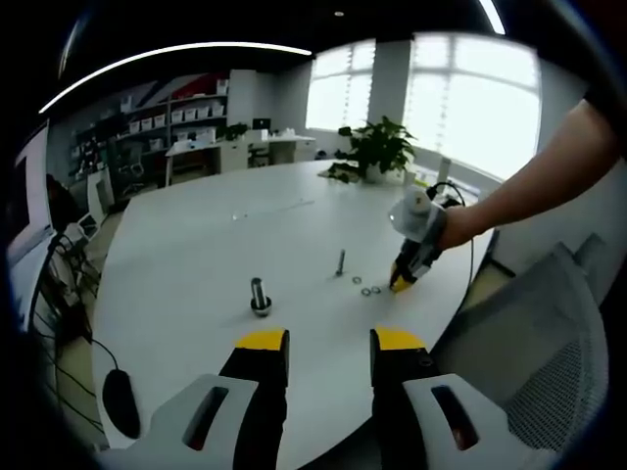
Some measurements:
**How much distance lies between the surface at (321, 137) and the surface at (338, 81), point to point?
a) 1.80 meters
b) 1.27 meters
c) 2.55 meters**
b) 1.27 meters

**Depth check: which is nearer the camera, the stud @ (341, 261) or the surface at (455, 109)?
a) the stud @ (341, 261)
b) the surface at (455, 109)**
a) the stud @ (341, 261)

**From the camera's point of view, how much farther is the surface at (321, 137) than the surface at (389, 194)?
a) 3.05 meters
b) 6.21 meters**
a) 3.05 meters

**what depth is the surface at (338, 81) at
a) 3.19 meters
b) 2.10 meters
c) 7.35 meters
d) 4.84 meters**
a) 3.19 meters

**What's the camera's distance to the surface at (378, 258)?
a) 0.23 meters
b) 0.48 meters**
b) 0.48 meters

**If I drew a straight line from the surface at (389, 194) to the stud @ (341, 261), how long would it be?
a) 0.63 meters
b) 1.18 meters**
a) 0.63 meters

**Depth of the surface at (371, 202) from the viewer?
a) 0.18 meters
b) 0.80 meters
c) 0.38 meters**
b) 0.80 meters

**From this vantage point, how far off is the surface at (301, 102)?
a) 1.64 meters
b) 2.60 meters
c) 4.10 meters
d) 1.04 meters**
c) 4.10 meters

